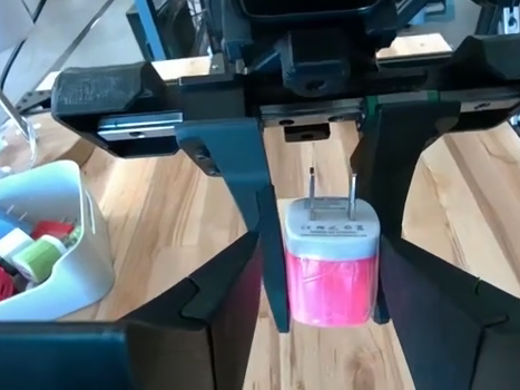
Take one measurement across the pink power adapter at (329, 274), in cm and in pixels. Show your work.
Real size: about 4.2 cm
Edges: (327, 327), (333, 197)
Size in pixels = sqrt((333 - 327)^2 + (327 - 197)^2) = 130 px
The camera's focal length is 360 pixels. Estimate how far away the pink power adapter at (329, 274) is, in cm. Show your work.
Depth = focal length * real size / size in pixels = 360 * 4.2 / 130 = 11.6 cm
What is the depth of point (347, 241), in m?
0.107
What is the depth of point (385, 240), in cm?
10.1
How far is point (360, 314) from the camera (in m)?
0.116
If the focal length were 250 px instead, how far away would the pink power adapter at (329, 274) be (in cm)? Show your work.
Depth = focal length * real size / size in pixels = 250 * 4.2 / 130 = 8.1 cm
